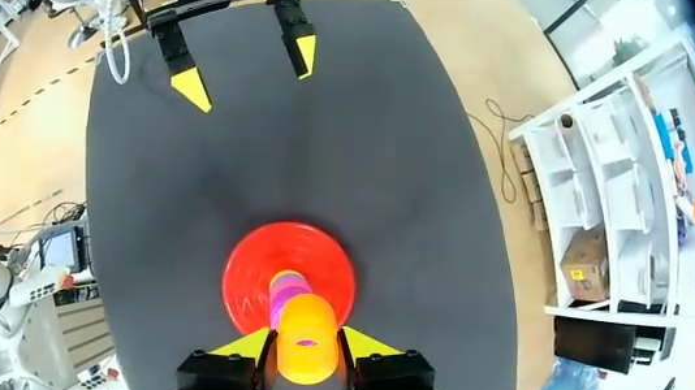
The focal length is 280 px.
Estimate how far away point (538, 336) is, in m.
1.17
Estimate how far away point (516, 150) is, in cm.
123.1
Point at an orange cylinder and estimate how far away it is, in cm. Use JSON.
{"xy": [309, 350], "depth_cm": 11.6}
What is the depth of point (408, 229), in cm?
38.0
